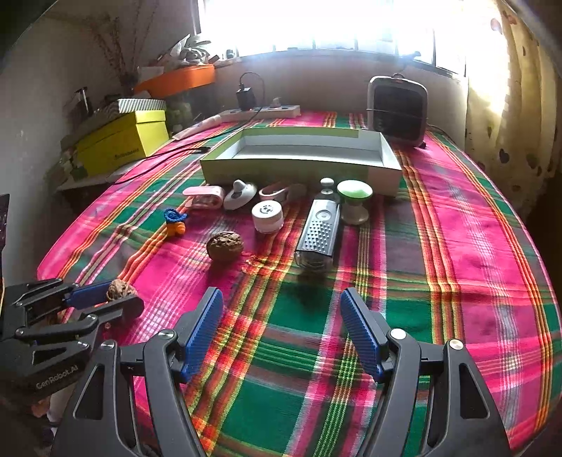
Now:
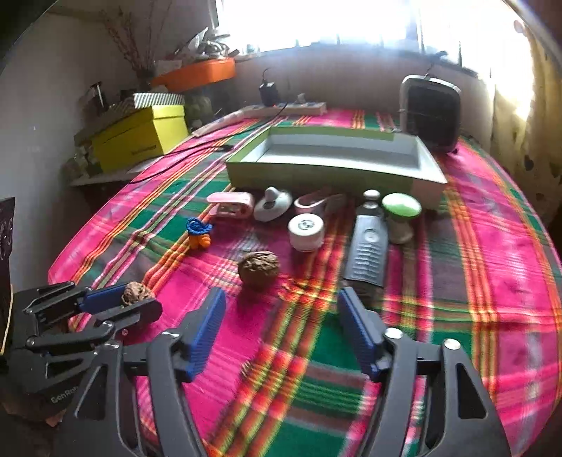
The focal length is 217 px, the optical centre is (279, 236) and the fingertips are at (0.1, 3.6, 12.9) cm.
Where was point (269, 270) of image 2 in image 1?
[232, 246]
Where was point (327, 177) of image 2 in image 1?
[290, 170]
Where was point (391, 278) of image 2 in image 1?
[345, 253]
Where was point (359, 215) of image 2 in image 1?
[315, 199]
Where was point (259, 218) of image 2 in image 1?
[227, 207]
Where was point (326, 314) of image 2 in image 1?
[282, 283]
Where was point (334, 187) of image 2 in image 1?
[296, 179]
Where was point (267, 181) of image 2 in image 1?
[236, 176]
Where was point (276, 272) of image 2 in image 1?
[239, 248]
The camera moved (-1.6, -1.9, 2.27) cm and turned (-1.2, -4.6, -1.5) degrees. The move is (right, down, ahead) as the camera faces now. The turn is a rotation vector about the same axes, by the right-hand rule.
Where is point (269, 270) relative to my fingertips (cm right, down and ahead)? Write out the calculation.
In image 1: (232, 246)
Lens distortion: small
Corrected for the turn = (232, 246) rotated by (1.2, 4.6, 1.5) degrees = (250, 240)
Disparity in y = 240 - 270 = -30 px
Pixels from centre = 240 - 236 = 4 px
Depth = (focal length * move down - pixels from centre * move ahead) / disparity = (217 * (-1.9) - 4 * 2.27) / (-30) = (-412.3 - 9.08) / (-30) = -421.38 / (-30) = 14.0 cm
Right of the camera = (x - centre x) * depth / focal length = (269 - 279) * 14.0 / 217 = -0.6 cm
Down from the camera = (y - centre y) * depth / focal length = (270 - 236) * 14.0 / 217 = 2.2 cm
Offset = (right, down, depth) - fingertips = (-0.6, 2.2, 14.0) - (0.1, 3.6, 12.9) = (-0.7, -1.4, 1.1) cm
Between the fingers? maybe
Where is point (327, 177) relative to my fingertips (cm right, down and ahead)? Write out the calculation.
In image 1: (290, 170)
Lens distortion: too large to triangulate
Depth ~ 20.5 cm
Right of the camera ~ 4.8 cm
Down from the camera ~ -5.8 cm
Offset = (right, down, depth) - fingertips = (4.8, -5.8, 20.5) - (0.1, 3.6, 12.9) = (4.7, -9.4, 7.6) cm
Between the fingers? no
